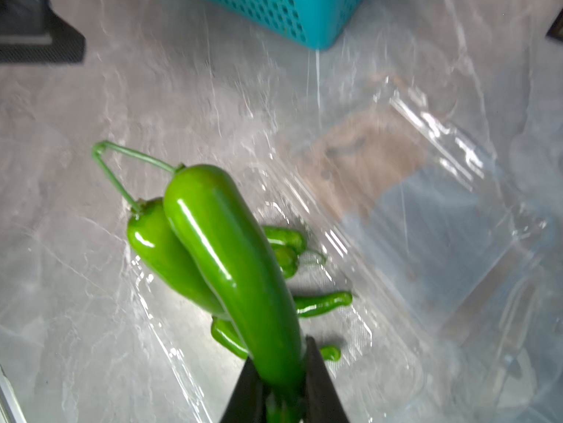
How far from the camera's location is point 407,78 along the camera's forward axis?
0.736ft

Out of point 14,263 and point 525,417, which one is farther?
point 14,263

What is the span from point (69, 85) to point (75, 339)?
27.3 centimetres

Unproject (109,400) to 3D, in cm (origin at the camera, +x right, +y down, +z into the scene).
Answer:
(-15.5, 15.9, 22.7)

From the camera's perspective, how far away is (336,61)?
24.1cm

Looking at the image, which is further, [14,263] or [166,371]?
[14,263]

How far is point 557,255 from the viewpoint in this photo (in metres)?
0.180

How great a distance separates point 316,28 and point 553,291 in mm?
263

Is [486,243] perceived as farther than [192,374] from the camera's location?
No

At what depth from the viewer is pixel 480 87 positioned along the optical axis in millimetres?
211

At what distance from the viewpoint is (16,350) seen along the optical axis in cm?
25.5

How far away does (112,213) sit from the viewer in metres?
0.260

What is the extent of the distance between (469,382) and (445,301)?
0.052 metres

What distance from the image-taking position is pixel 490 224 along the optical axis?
0.192 meters

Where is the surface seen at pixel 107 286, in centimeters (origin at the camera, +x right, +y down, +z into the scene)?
(-17.1, 6.8, 24.7)

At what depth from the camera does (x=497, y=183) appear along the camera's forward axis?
195mm

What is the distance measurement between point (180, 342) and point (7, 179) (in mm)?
286

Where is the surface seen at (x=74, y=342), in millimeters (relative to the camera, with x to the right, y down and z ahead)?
(-200, 118, 244)

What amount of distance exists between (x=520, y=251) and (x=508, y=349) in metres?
0.066

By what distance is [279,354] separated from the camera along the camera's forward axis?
68 millimetres

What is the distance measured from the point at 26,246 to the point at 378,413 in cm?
37.8

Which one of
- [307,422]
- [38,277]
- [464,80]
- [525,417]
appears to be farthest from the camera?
[38,277]

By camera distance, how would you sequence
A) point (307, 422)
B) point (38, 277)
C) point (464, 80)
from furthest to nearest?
point (38, 277) → point (464, 80) → point (307, 422)
